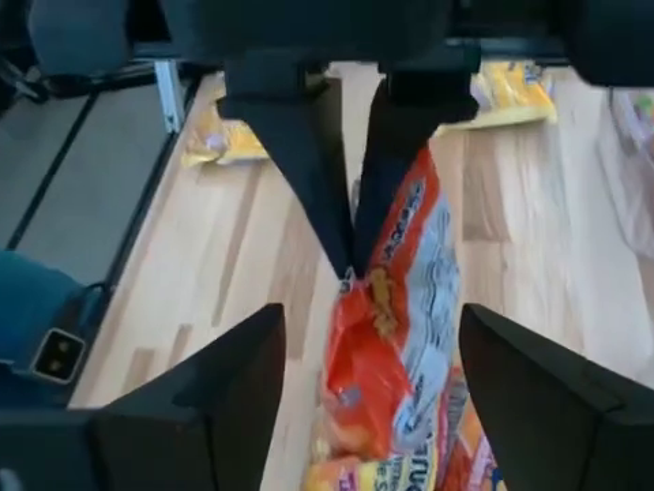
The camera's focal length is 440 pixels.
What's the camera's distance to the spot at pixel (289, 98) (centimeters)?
13.1 centimeters
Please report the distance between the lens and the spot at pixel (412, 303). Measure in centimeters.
17.0 centimeters
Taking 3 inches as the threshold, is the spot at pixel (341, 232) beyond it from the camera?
yes
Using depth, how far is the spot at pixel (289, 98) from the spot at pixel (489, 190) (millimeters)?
319 millimeters
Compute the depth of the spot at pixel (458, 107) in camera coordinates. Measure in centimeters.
12.4 centimeters
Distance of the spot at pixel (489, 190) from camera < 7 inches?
no
